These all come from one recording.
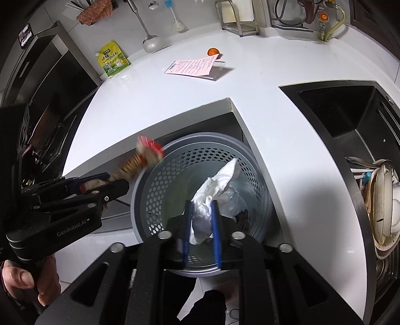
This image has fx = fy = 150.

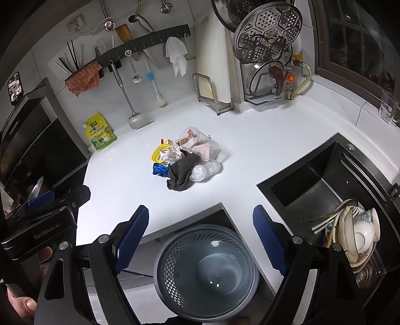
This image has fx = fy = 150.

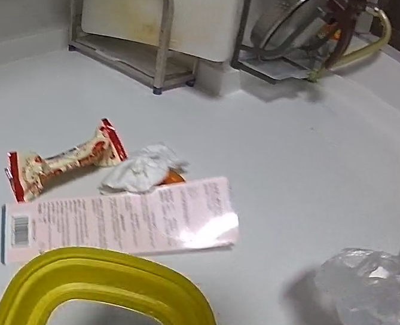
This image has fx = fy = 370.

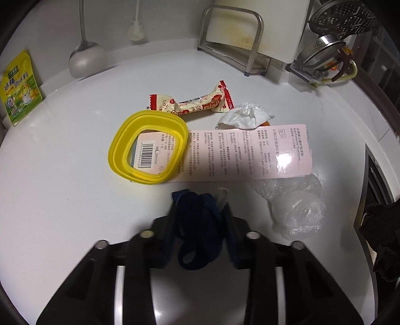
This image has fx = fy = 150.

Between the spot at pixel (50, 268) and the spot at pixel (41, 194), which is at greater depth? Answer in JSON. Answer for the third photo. {"value": "spot at pixel (41, 194)"}
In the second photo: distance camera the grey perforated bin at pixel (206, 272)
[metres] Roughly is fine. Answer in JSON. {"value_m": 0.49}
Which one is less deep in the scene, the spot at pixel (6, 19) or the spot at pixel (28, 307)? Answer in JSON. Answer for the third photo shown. {"value": "spot at pixel (28, 307)"}
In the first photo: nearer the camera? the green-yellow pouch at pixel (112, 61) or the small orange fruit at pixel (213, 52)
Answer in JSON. {"value": "small orange fruit"}
